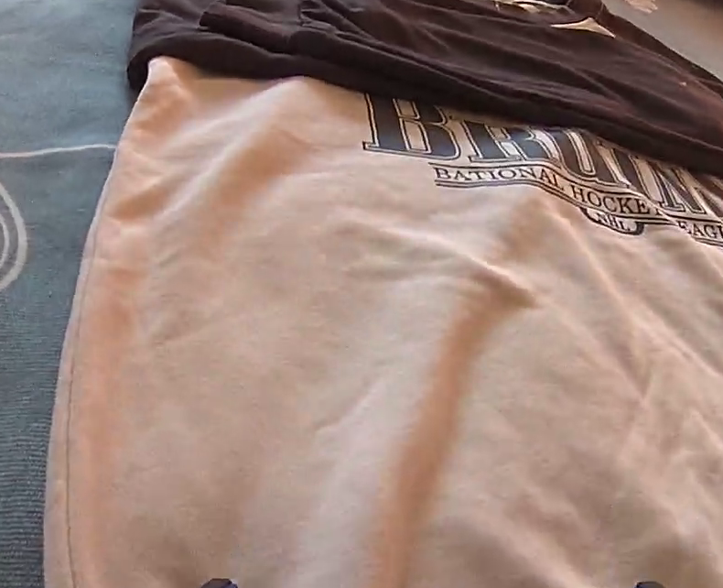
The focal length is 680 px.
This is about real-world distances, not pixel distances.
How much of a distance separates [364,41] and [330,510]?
0.245 meters

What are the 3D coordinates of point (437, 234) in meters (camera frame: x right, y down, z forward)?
(0.028, -0.023, 0.255)

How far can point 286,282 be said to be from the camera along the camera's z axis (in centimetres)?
22.4

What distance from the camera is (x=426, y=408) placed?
19.1 cm

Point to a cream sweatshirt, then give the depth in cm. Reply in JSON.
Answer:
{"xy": [444, 380], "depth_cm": 20.1}

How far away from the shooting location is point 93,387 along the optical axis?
172 millimetres

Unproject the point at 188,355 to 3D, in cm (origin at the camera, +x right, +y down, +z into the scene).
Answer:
(-5.0, 1.7, 19.3)

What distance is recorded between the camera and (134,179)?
234mm

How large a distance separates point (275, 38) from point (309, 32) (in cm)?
1.7

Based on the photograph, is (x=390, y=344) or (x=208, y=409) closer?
(x=208, y=409)

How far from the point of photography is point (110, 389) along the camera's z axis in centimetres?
17.7

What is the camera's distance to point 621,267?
0.901 ft

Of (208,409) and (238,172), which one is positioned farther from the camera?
(238,172)

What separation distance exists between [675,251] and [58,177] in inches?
10.43

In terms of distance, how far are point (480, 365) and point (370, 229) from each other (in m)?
0.069

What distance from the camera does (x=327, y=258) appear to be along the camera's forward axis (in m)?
0.236

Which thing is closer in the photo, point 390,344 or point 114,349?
point 114,349

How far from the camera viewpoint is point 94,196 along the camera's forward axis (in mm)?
236
